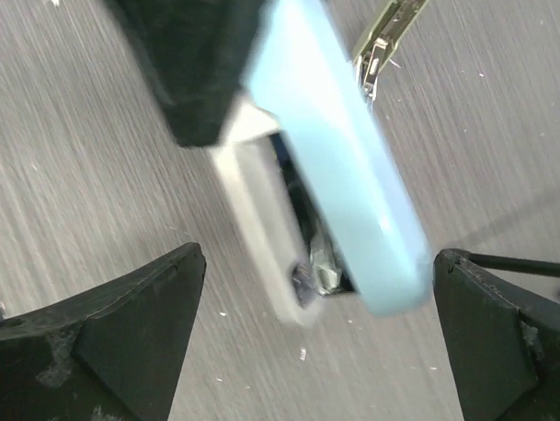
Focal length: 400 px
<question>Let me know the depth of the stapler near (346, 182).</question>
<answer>9.7 cm</answer>
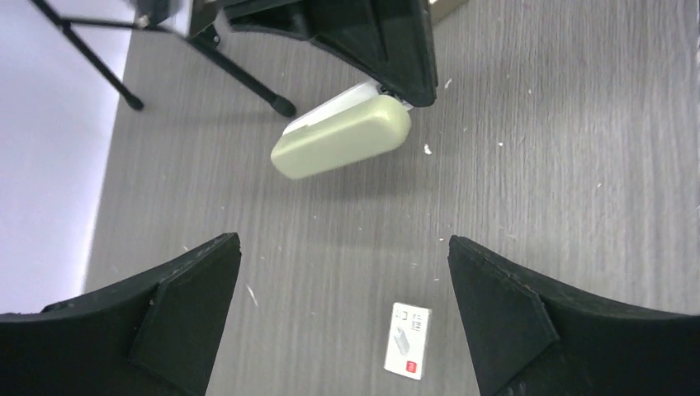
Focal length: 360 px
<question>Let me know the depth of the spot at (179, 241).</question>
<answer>45.4 cm</answer>
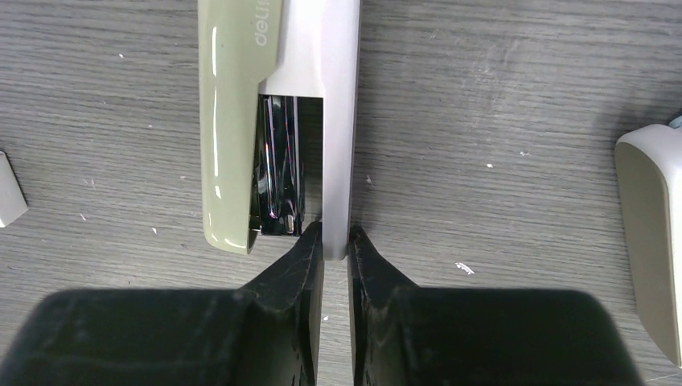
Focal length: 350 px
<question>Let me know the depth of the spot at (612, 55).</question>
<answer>10.5 cm</answer>
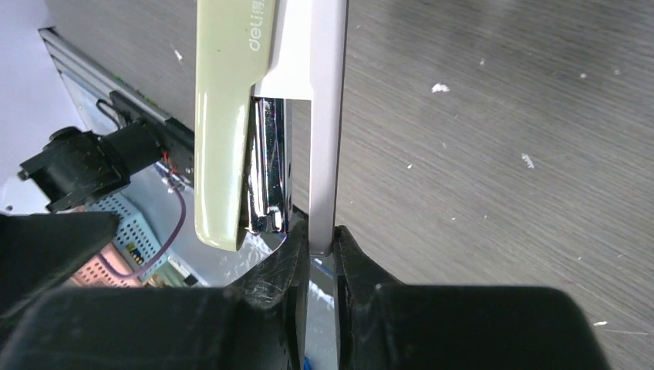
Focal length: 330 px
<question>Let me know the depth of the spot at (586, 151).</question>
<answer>16.8 cm</answer>
